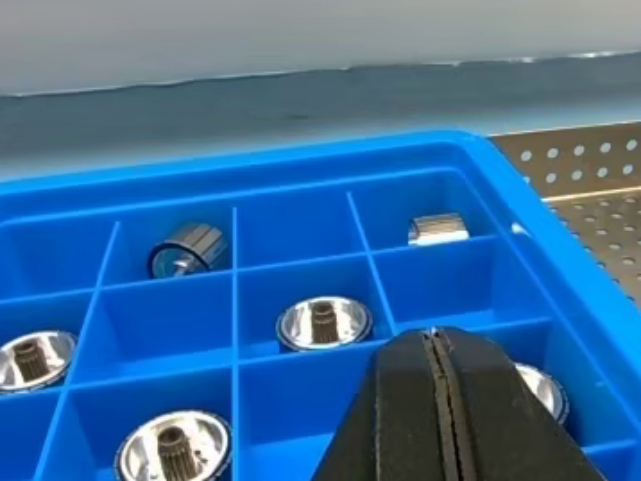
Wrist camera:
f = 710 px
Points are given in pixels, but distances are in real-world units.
Q: What's the straight distance from the point at [428, 109] over to the point at [140, 401]?
A: about 0.351 meters
Q: Tell me if the point at [217, 299] is beyond 0.4 meters from the camera. Answer yes or no.
A: no
Q: How far off is the point at [418, 345] from the point at [217, 299]?
A: about 0.187 meters
Q: Hey, which is nearer the camera, the point at [471, 59] or the point at [428, 109]?
A: the point at [428, 109]
Q: please estimate depth for the point at [140, 401]
A: about 0.219 meters
Q: What's the z-distance of the point at [385, 392] from the camera?
A: about 0.077 meters
Q: The point at [418, 345] is how far from the camera?
A: about 0.087 meters
